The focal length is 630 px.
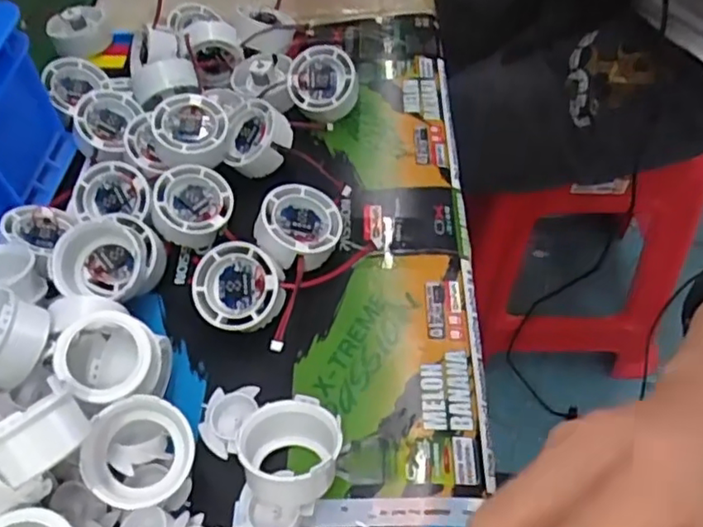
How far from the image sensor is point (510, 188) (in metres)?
0.788

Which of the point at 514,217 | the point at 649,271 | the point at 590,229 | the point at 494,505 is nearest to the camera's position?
the point at 494,505

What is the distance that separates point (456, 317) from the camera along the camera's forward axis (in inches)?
15.54

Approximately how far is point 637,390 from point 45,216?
105.0 cm

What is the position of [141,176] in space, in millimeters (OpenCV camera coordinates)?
(-151, -62, 449)

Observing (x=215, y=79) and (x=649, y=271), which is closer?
(x=215, y=79)

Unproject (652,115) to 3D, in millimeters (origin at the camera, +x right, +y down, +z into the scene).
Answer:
(329, -162, 706)

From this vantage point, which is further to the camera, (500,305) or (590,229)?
(590,229)

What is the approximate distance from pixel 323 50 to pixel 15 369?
0.323 m

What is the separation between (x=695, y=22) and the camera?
65.0 cm

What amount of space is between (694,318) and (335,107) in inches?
12.03

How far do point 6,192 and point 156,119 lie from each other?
0.115m

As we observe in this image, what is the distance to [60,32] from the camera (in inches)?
23.13

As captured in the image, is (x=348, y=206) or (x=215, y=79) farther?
(x=215, y=79)

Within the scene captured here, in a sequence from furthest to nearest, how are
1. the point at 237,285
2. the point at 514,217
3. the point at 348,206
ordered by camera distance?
the point at 514,217
the point at 348,206
the point at 237,285

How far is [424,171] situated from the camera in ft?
1.542

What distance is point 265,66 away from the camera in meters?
0.525

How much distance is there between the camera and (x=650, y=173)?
2.576 feet

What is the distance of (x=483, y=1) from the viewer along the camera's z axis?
86.5 centimetres

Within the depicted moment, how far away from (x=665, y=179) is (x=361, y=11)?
446 millimetres

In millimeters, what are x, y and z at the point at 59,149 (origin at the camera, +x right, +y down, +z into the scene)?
(-235, -92, 504)

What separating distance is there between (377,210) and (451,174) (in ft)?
0.219

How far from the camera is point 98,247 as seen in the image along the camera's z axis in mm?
415
